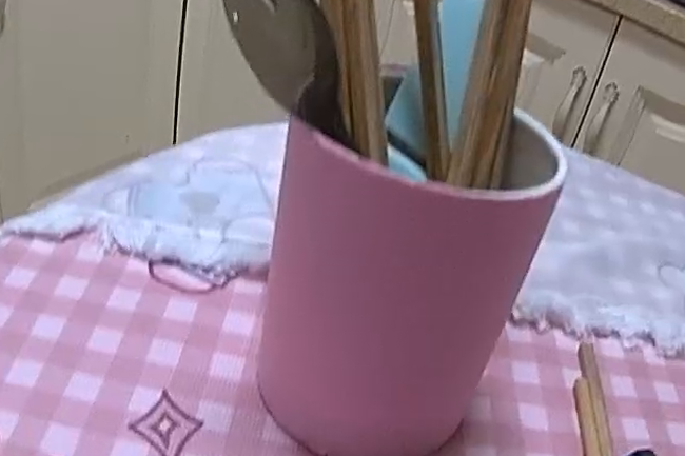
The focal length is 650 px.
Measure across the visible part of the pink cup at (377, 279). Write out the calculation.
Physical span ≈ 7.3 cm
Endpoints: (270, 265), (514, 299)
Apparent span = √((514 - 270)² + (299 - 265)²) = 246 px
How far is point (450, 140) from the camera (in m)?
0.203
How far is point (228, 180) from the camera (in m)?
0.332
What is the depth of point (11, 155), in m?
1.064
